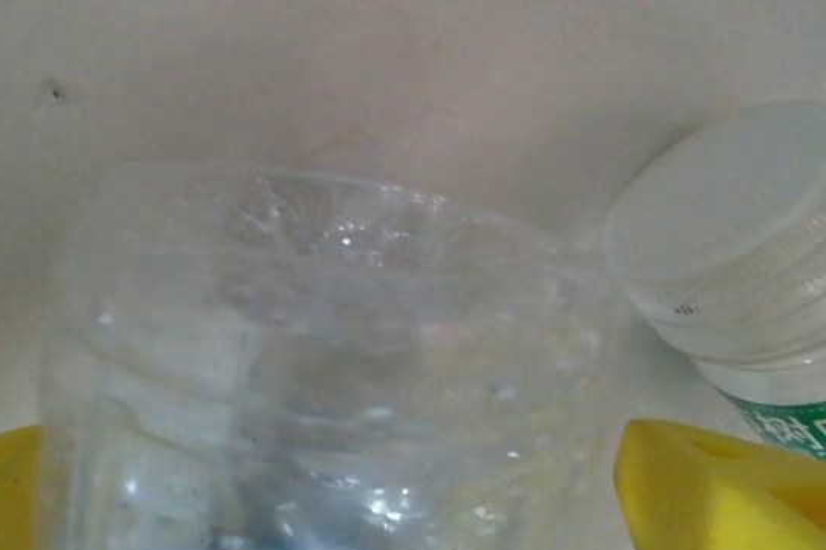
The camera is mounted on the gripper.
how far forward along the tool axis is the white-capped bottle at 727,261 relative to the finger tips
Looks like 0.9 cm.

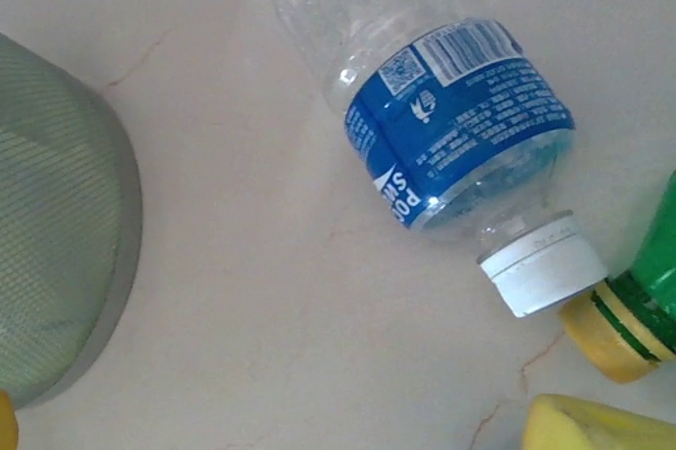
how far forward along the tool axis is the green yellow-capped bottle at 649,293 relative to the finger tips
Looks like 6.1 cm.

